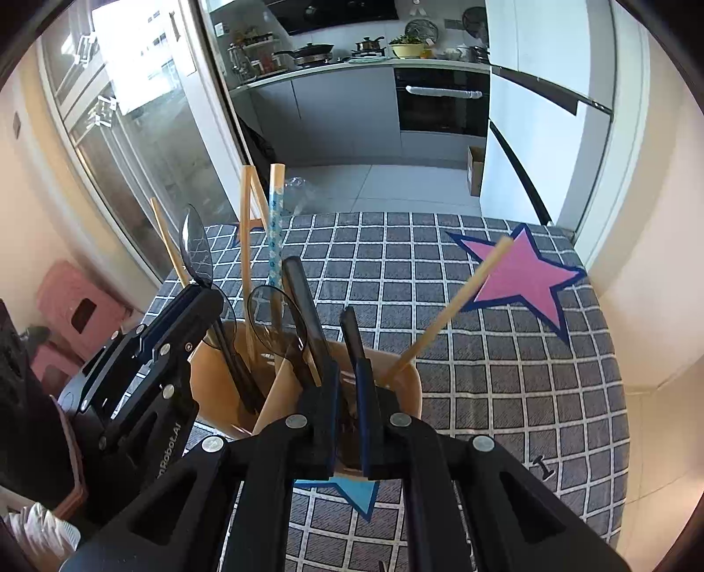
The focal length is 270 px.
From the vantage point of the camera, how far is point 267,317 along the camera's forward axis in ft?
0.542

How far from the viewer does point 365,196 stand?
151.9cm

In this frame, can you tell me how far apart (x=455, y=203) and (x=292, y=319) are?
4.849ft

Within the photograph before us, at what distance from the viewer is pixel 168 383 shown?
10.4 cm

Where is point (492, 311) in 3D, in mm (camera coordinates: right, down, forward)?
(185, 13, 304)

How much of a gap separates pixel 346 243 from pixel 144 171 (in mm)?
543

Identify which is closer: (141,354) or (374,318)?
(141,354)

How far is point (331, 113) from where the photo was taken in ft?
4.912

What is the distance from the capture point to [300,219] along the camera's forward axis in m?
0.482

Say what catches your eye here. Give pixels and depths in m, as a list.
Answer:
- black utensil handle (352,335): 0.128 m
- pink star (524,273): 0.330 m
- grey checked tablecloth (506,374): 0.253 m
- blue patterned chopstick (276,220): 0.149 m

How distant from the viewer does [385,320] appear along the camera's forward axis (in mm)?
324

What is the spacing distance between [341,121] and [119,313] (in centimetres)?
178.3

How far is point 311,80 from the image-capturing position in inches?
51.75

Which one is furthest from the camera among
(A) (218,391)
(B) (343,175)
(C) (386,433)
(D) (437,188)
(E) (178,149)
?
(B) (343,175)

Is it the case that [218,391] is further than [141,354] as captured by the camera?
Yes

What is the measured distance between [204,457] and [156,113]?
64.1 cm

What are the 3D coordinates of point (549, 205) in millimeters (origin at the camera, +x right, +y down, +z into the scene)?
(442, -205, 434)

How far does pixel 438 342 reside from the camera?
29.4 centimetres
